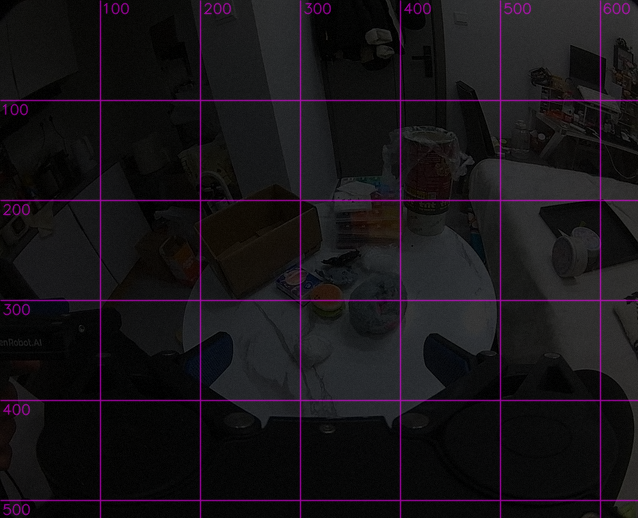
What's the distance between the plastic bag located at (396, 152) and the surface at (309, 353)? 37.6 cm
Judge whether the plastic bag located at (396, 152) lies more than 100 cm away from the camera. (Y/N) N
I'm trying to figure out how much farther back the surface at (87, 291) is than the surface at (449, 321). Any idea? 89.9 cm
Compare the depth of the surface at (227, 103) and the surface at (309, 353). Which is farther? the surface at (227, 103)
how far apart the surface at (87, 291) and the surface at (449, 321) 183.8 cm
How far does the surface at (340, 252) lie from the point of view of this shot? 58.0 cm
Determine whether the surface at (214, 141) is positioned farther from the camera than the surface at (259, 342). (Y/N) Y
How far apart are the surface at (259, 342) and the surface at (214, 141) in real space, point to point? 108.6 cm
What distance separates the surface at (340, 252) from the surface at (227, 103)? 84.9 cm
